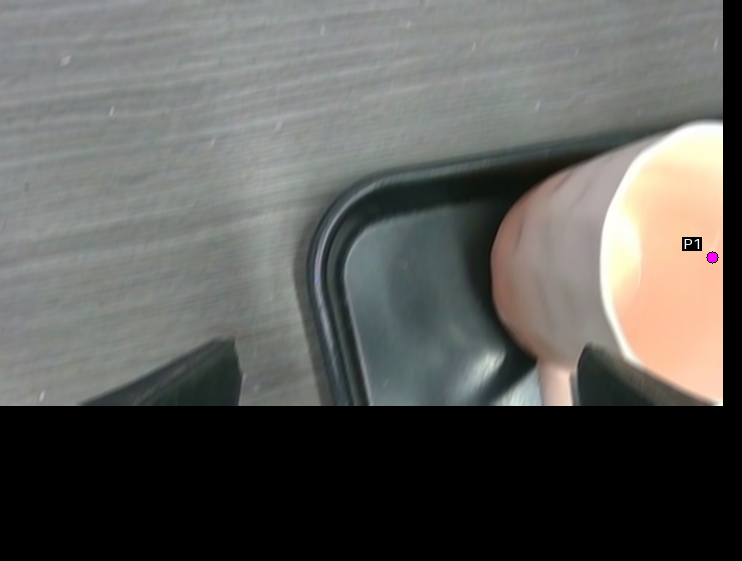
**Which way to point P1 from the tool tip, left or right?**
right

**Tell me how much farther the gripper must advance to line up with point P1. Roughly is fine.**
7 centimetres

